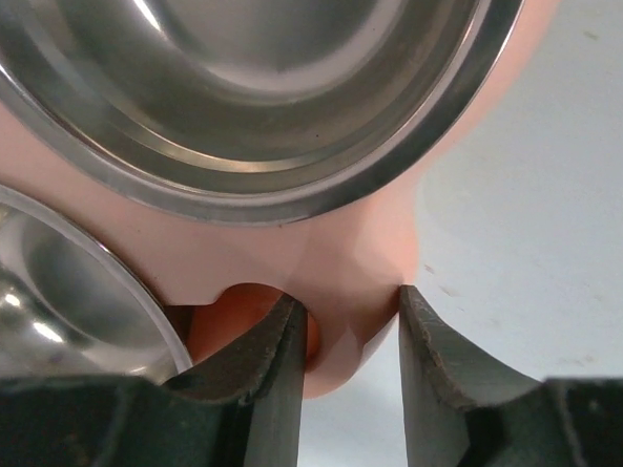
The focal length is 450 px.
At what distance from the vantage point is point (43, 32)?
0.385 ft

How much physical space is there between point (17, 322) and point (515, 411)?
0.211 metres

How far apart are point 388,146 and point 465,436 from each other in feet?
0.197

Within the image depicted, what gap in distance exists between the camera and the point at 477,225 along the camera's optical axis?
0.153 meters

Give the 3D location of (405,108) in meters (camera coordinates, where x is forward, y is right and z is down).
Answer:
(0.099, 0.021, -0.028)

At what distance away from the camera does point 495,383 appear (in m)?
0.067

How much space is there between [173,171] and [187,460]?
80mm

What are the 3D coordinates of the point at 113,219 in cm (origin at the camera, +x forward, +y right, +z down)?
(13.0, -5.3, -0.4)

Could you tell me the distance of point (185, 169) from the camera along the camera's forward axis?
0.392 feet

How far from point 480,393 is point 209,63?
118mm

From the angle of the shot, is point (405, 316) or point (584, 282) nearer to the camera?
point (405, 316)

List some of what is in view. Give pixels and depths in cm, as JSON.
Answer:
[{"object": "pink plastic double-bowl feeder", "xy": [356, 249], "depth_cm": 11.7}]

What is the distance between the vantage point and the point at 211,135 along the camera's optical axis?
12.7cm

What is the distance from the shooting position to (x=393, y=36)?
0.120 metres

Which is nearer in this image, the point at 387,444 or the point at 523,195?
the point at 523,195

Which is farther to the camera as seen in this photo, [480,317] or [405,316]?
[480,317]

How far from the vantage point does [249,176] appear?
11.7cm

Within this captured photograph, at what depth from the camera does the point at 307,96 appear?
13.2cm
